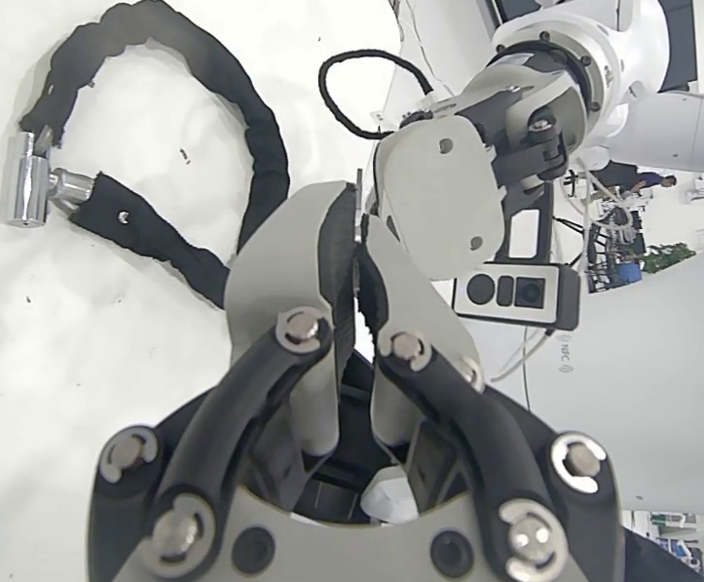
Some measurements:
### Is the spot at pixel (242, 507) more in the foreground than the chrome lock near (24, 179)?
[A] No [B] Yes
B

### Is the spot at pixel (463, 306) at less than 20 cm from the camera?
[A] Yes [B] No
B

### Which is the closer of the two, the spot at pixel (476, 164) or the spot at pixel (245, 27)?
[A] the spot at pixel (245, 27) [B] the spot at pixel (476, 164)
B

### distance camera the spot at pixel (449, 10)
[A] 430 cm [B] 300 cm
B

### Is the spot at pixel (129, 19) more distant from the camera than 40 cm?
[A] No [B] Yes
A

